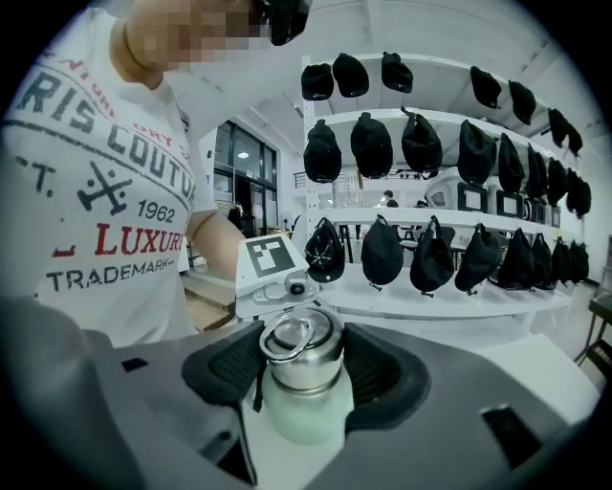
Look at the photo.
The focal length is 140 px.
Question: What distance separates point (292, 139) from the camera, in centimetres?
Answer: roughly 500.9 centimetres

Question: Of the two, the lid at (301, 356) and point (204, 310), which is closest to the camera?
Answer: the lid at (301, 356)

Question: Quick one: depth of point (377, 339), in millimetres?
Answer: roughly 67 millimetres

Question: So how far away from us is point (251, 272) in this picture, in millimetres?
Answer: roughly 153 millimetres

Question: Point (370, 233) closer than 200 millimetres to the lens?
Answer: no

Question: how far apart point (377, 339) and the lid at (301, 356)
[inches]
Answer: roughly 1.7 inches

